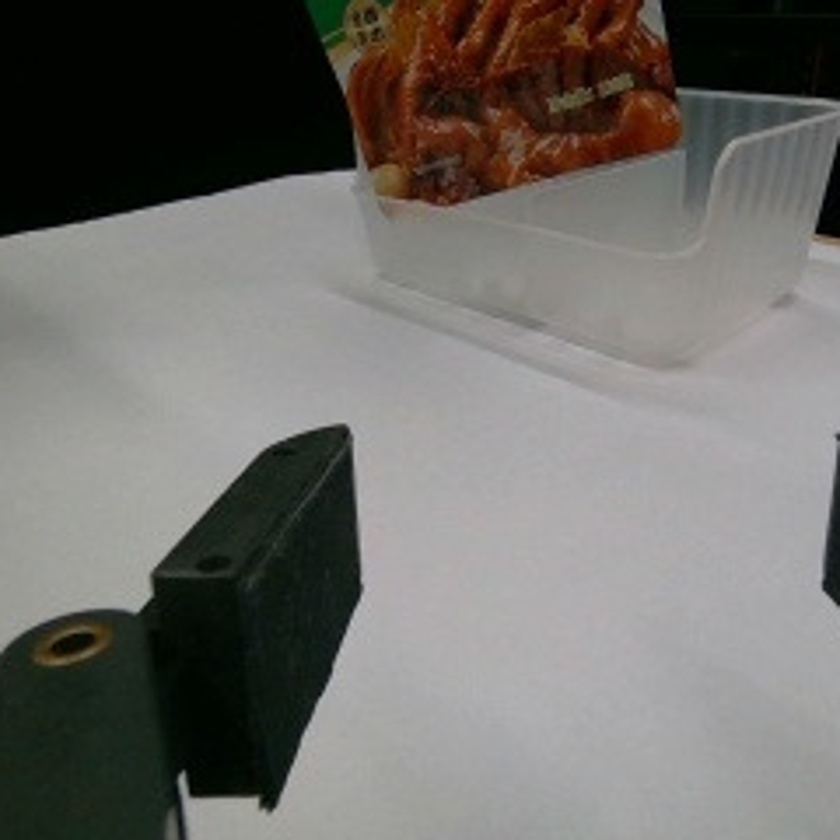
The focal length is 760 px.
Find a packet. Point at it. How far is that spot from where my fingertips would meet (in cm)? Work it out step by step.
Where the fingertips would meet: at (587, 463), depth ≈ 11.2 cm
Packet: at (509, 92), depth ≈ 37.8 cm
Forward = object depth − fingertip depth = 37.8 − 11.2 = 26.6 cm
Right of the fingertips ≈ -1.8 cm
Down from the fingertips ≈ -16.9 cm
Straight-line distance = √(forward² + right² + down²) = √(26.6² + (-1.8)² + (-16.9)²) = 31.6 cm
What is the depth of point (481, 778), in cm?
16.5
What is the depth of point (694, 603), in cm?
20.8
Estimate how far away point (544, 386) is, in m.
0.322
